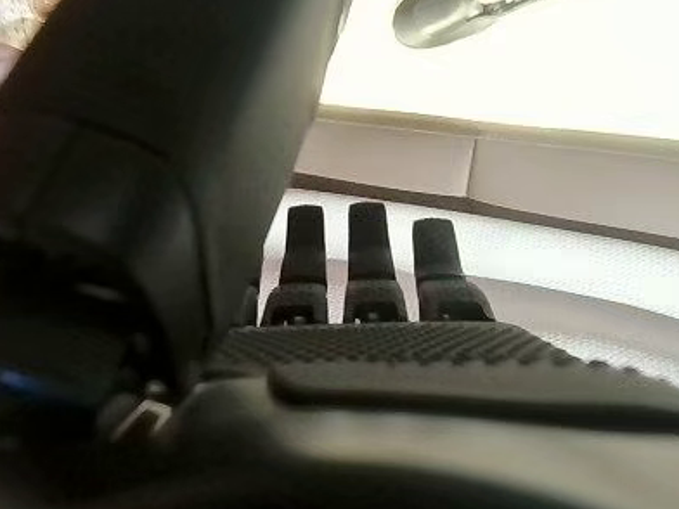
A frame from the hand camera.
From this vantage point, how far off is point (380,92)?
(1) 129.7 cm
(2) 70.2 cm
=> (2)
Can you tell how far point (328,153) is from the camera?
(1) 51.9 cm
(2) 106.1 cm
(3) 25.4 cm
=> (1)
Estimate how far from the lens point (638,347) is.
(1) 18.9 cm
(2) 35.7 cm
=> (2)
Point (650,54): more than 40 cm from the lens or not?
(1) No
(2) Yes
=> (2)
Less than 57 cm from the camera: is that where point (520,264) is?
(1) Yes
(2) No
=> (1)
